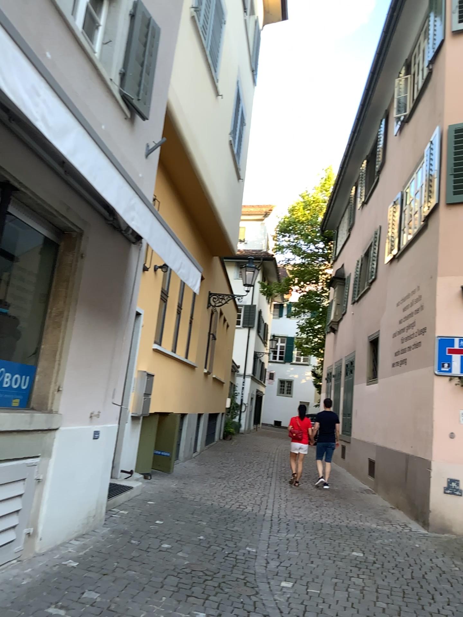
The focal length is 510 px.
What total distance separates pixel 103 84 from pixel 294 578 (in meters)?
4.55

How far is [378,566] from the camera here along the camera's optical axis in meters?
4.88

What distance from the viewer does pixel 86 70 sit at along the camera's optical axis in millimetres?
4145

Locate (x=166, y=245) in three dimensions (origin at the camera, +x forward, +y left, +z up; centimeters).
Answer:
(391, 49, 43)

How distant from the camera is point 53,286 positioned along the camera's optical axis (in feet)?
14.2

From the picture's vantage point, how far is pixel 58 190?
160 inches

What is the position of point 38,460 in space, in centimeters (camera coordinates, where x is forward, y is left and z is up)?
(390, 146, -121)

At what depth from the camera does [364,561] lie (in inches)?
195

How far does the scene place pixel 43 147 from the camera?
144 inches

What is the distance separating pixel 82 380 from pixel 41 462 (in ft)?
2.74

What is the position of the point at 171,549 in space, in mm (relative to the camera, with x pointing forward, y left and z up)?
(4574, 530, -2209)

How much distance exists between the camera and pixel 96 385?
4.86m

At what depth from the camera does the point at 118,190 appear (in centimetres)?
298

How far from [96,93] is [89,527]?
155 inches

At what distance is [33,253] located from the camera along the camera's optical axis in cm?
467
